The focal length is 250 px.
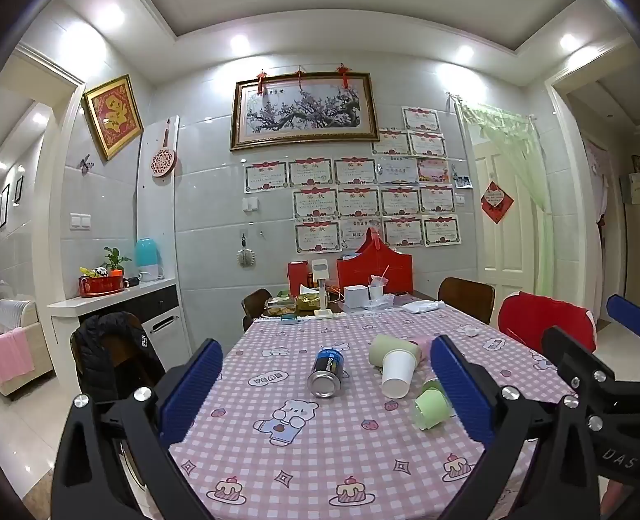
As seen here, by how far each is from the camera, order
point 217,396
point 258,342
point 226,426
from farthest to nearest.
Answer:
point 258,342 > point 217,396 > point 226,426

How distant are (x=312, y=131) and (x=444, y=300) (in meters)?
1.28

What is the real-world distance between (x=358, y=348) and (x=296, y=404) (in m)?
0.29

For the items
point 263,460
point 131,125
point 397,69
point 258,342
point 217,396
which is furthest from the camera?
point 397,69

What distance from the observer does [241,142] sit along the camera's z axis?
1.49 metres

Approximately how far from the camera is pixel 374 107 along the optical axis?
1.48 meters

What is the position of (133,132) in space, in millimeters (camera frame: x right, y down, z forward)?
(-1383, -959, 1331)

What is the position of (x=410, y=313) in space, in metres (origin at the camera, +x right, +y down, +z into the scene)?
(0.358, 0.210, 0.944)

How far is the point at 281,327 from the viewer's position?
91.8cm

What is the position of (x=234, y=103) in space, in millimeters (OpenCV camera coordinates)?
(-600, -1101, 1473)

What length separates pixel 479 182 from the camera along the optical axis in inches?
85.72

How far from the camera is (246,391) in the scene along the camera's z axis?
0.48m

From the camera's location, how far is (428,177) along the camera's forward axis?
1.53 meters

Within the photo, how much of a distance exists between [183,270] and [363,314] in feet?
4.02

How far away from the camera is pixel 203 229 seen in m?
1.53

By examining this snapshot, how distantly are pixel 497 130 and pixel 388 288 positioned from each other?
161.8 cm

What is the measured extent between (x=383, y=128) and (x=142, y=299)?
181.4 cm

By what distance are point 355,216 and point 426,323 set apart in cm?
89.0

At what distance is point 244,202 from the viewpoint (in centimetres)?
152.3

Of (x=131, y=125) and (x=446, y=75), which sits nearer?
(x=131, y=125)

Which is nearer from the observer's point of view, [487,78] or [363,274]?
[363,274]

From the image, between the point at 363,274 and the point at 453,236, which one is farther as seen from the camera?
the point at 453,236

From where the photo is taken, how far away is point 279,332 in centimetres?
86.3
